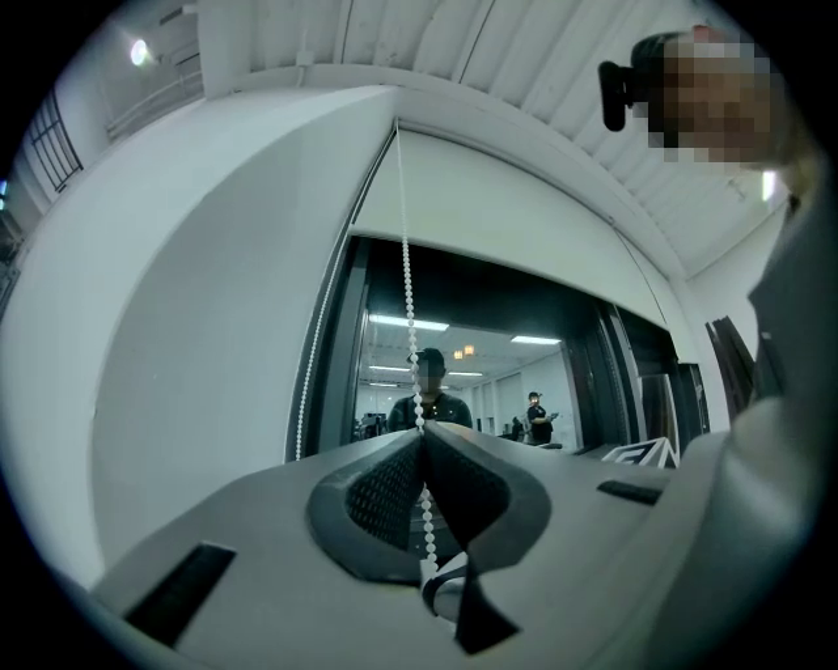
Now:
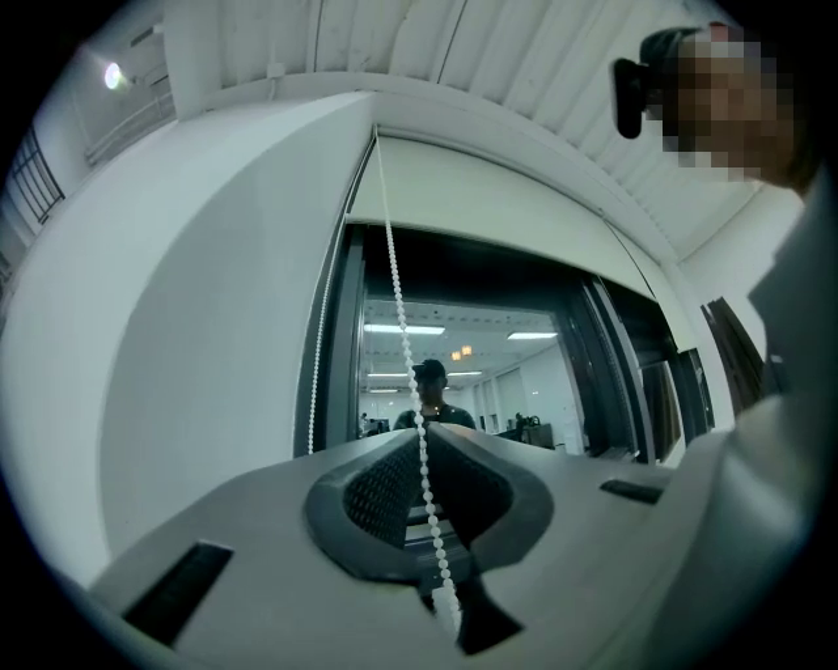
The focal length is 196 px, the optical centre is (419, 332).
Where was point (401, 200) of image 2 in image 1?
[417, 187]
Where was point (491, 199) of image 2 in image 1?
[502, 195]
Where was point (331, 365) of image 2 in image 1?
[341, 321]
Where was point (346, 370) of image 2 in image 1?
[353, 327]
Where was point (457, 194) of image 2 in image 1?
[470, 187]
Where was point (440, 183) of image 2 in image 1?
[455, 177]
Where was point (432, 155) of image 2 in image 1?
[450, 151]
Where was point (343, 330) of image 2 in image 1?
[355, 292]
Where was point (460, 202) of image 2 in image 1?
[472, 194]
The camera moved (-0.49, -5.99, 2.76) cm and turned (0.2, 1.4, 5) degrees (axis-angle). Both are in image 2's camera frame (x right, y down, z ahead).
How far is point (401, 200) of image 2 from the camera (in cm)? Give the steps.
In image 1: (417, 187)
Lens distortion: too large to triangulate
Depth ~ 44.3 cm
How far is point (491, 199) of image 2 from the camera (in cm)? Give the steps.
In image 1: (502, 195)
Lens distortion: too large to triangulate
Depth ~ 57.4 cm
